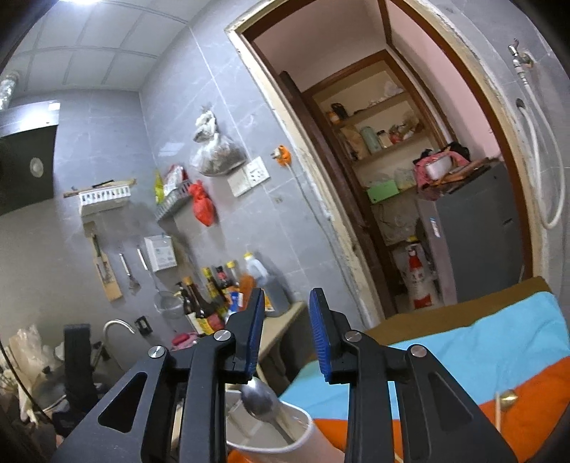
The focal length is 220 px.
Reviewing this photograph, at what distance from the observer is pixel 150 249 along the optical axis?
2.810 ft

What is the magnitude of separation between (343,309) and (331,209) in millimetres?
358

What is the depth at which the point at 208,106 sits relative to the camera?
2.570 ft

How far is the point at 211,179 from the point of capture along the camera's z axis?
2.848ft

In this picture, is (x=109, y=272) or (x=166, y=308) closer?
(x=109, y=272)

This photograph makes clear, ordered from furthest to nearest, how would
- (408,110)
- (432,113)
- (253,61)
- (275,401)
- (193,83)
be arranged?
1. (408,110)
2. (432,113)
3. (193,83)
4. (253,61)
5. (275,401)

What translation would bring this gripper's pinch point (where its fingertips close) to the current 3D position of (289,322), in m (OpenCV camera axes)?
(0.022, 0.245, 0.561)

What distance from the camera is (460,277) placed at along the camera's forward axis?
2.591 ft

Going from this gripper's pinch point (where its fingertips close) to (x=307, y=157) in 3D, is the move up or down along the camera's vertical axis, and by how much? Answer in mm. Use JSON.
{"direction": "up", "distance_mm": 298}

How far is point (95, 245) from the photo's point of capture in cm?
66.5

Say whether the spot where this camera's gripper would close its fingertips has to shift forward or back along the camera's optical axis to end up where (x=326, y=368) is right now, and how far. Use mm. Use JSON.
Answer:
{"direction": "back", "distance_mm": 59}

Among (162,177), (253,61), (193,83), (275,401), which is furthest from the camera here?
(162,177)

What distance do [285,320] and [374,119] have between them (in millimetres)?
1830

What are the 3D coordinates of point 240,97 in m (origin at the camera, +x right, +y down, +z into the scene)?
(-0.162, -0.543, 0.707)

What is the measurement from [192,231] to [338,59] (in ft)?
6.310

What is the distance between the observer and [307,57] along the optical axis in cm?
149.9

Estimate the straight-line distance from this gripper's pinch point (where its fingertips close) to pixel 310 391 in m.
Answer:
0.298

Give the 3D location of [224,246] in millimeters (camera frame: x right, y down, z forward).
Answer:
(-250, 38, 924)

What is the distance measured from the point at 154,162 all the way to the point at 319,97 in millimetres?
1551

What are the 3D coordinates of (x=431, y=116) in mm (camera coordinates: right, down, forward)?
(1203, -982, 1264)

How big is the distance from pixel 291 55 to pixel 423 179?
4.965ft

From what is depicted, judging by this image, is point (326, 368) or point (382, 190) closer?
point (326, 368)

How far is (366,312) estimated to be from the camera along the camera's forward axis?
2.316 ft

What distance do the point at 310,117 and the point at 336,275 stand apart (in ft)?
3.547

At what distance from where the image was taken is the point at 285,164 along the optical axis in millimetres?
699

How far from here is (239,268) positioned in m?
0.916

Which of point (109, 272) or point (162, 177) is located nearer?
point (109, 272)
